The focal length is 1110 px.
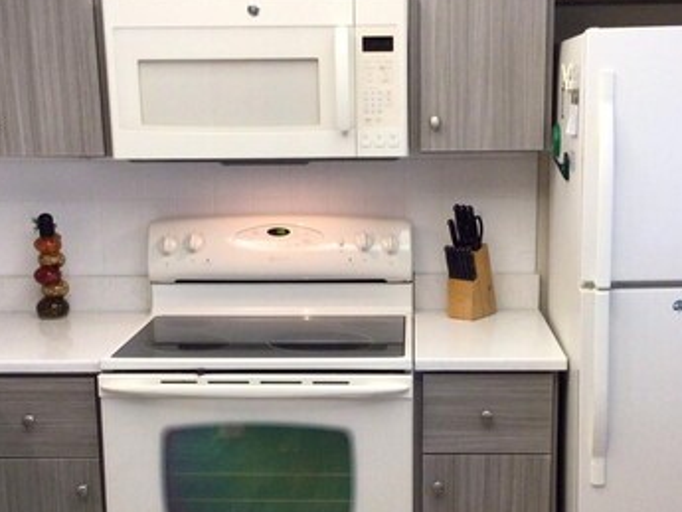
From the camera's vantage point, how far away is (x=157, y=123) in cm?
281

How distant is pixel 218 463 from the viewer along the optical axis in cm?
266

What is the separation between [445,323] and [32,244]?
1219mm

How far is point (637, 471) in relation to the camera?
8.04 feet

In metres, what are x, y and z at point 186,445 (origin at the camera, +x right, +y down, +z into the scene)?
(-0.37, 0.45, 2.65)

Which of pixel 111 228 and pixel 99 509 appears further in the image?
pixel 111 228

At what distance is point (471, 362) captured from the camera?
2.59 meters

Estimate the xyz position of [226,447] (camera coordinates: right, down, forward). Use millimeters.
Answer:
(-274, 459, 2650)

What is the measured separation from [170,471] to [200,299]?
615 millimetres

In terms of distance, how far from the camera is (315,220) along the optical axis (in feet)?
10.3

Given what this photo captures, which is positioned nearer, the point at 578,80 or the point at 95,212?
the point at 578,80

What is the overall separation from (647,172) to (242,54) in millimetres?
1032

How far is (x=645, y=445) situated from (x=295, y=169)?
1.29 m

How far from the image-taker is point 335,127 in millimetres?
2772

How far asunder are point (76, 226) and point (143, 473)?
89 cm

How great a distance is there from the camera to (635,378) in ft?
7.89

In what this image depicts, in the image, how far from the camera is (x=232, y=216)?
3.19m

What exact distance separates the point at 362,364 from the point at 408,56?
2.54 feet

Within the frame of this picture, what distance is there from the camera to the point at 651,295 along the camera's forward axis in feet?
7.80

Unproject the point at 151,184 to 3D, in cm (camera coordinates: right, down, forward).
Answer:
(-54, -20, 322)
